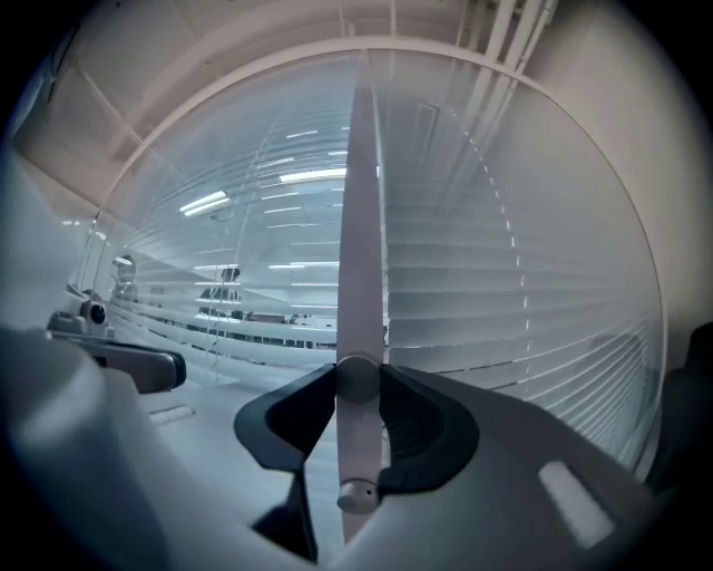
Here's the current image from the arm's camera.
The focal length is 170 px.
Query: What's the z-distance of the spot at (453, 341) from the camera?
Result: 13.1 centimetres
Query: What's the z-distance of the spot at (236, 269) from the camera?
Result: 17.5 centimetres
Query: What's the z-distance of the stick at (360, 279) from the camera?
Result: 11.3 centimetres
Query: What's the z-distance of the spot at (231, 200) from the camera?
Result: 20.2 centimetres
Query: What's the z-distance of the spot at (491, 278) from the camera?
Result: 14.2 centimetres
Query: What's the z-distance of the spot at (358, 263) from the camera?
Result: 11.5 centimetres
